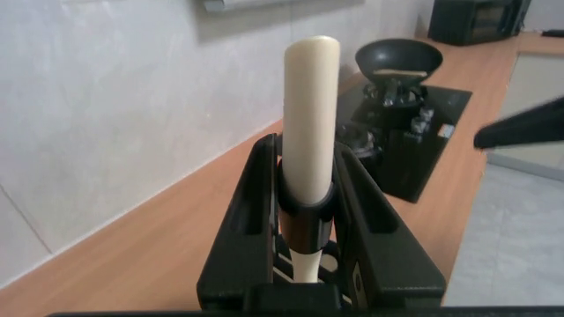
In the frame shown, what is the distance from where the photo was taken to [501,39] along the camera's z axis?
1.515 metres

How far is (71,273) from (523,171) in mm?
2318

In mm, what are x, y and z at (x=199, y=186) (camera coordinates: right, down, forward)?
(-190, 58, 671)

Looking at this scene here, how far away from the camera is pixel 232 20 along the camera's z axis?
693 millimetres

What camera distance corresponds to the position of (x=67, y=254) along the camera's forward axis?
0.514 metres

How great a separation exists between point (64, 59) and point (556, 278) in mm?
1926

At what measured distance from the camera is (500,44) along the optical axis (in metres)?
1.458

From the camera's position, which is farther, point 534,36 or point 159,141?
point 534,36

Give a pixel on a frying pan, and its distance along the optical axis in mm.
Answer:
(398, 57), 1045 mm

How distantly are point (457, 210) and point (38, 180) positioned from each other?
77.0 centimetres

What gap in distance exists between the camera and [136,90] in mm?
557

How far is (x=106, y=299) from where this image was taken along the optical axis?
1.419ft

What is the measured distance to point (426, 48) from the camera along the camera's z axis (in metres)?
0.983

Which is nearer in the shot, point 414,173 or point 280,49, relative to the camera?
point 414,173

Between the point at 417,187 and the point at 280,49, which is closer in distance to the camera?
the point at 417,187

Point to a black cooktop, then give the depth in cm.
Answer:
(410, 132), 80.3 cm

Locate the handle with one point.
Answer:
[310, 105]

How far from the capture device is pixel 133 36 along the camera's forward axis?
52.3cm

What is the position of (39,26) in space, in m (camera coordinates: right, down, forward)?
(-0.353, -0.196, 0.415)

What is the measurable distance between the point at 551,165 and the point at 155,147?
2.139 metres
